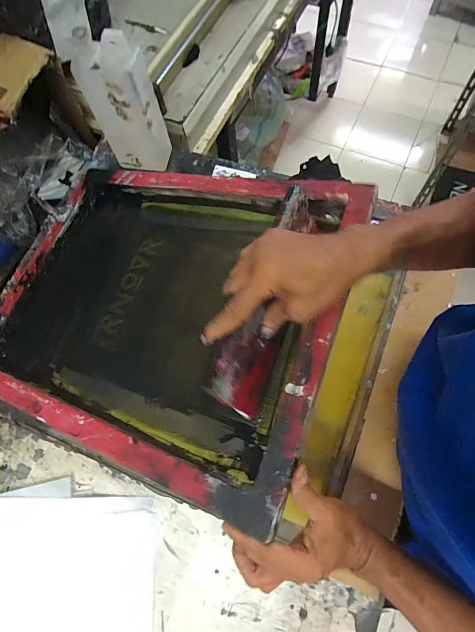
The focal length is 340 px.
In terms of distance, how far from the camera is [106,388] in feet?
1.47

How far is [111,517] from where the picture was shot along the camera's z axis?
0.46 metres

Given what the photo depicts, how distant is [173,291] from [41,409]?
22.8cm

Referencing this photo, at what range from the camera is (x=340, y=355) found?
1.820 feet

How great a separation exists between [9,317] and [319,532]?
20.33 inches

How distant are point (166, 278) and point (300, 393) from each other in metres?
0.27

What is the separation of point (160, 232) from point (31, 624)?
546mm

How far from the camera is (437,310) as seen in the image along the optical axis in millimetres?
519

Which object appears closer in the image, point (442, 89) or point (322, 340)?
point (322, 340)

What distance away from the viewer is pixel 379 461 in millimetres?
469

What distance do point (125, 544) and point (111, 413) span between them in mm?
186

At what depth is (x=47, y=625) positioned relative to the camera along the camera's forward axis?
0.41m

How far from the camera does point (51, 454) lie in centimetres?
49.6

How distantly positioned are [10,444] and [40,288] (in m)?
0.24

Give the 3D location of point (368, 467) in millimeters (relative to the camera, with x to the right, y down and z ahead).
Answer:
(184, 213, 468)

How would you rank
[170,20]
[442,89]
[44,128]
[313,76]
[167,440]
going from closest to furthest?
[167,440], [44,128], [170,20], [313,76], [442,89]

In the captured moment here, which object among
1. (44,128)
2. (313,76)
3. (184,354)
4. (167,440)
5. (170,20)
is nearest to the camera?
(167,440)

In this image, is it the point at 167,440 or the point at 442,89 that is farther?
the point at 442,89

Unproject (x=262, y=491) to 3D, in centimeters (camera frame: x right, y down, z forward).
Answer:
(2.4, 16.5, 31.4)

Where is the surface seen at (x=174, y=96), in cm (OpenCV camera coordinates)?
(-13.0, -45.1, 69.4)

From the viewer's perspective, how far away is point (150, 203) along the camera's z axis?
0.57 m

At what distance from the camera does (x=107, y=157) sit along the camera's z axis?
2.181 ft

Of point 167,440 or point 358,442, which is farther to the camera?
point 358,442
